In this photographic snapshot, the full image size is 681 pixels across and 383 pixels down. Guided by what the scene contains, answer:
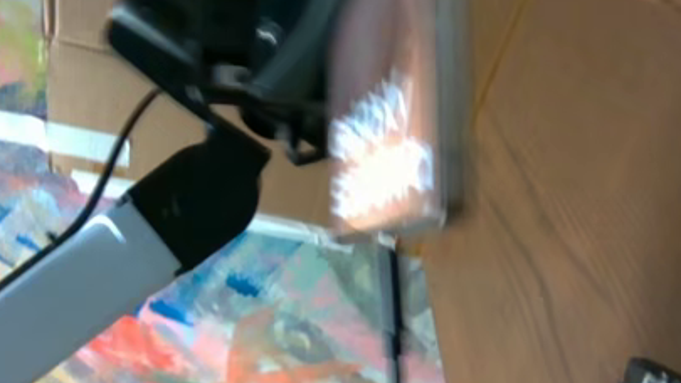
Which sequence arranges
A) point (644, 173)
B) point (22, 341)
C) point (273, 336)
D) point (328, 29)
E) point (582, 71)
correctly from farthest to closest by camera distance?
point (273, 336) > point (582, 71) > point (644, 173) > point (22, 341) > point (328, 29)

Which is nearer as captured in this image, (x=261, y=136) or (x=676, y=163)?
(x=261, y=136)

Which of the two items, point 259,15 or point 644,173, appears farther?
point 644,173

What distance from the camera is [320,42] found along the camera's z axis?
0.194 metres

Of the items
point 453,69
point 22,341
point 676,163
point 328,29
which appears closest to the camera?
point 453,69

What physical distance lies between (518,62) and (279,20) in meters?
0.522

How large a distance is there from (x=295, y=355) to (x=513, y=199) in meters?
0.597

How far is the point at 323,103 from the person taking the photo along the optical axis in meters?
0.219

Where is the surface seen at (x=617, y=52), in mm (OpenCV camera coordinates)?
(224, -112, 453)

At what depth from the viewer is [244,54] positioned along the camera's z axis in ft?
0.755

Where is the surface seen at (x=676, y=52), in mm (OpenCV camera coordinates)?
(228, -94, 380)

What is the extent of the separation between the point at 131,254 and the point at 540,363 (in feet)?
1.108

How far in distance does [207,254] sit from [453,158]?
0.203 metres

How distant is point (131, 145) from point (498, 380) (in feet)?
2.029

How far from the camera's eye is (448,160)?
4.78 inches

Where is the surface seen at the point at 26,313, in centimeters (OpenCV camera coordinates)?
(-17.4, 6.7, 29.1)

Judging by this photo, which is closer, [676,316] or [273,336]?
[676,316]

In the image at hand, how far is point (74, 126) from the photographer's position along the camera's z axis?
2.693ft

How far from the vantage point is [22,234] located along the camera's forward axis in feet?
3.034

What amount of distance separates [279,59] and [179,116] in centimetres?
63.8

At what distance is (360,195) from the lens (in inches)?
6.50

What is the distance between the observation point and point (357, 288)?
941 mm

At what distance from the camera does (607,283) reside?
39.1 cm
